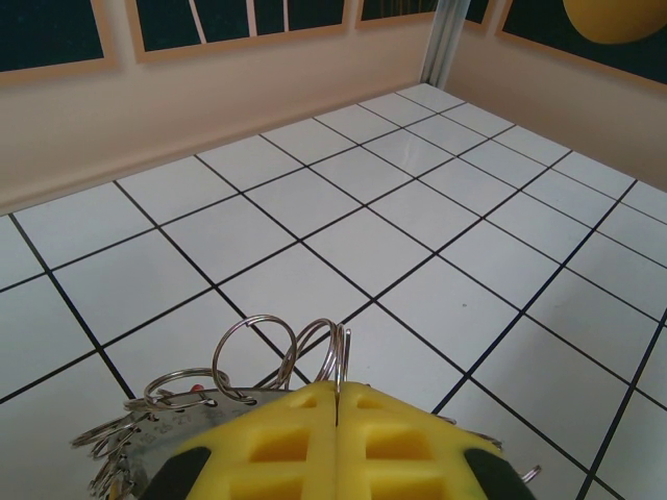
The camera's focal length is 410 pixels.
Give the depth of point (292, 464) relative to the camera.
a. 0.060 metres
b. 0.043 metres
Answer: a
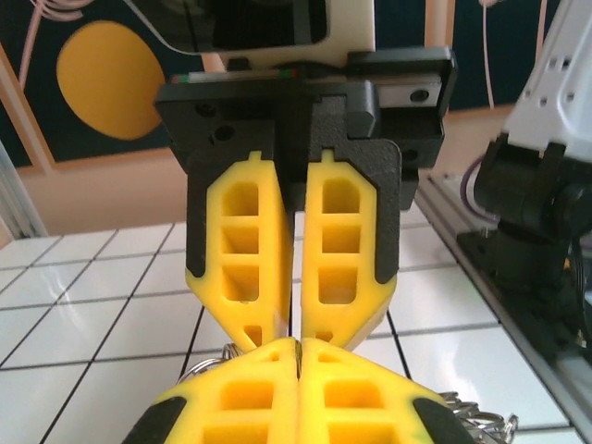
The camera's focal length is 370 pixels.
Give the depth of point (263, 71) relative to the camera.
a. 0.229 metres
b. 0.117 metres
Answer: b
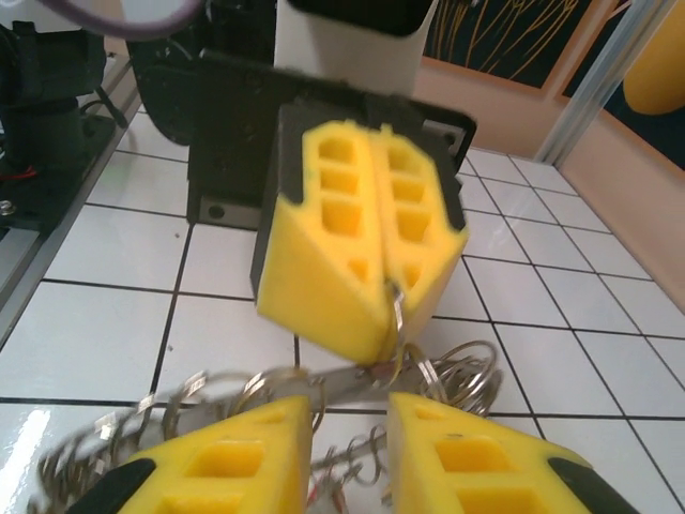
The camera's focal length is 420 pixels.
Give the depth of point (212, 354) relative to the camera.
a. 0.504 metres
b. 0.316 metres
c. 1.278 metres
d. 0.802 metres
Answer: b
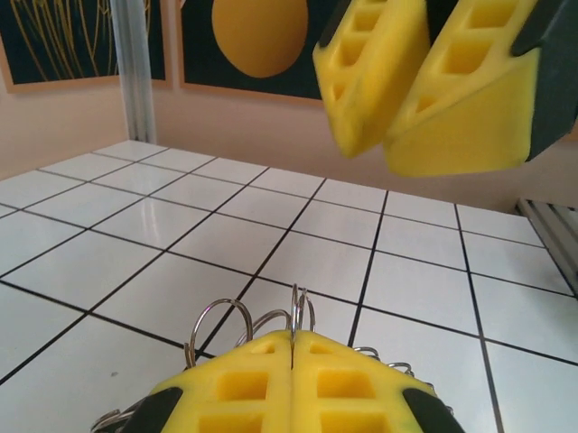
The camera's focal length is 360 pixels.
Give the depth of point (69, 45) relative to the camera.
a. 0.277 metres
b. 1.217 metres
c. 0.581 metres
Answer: c
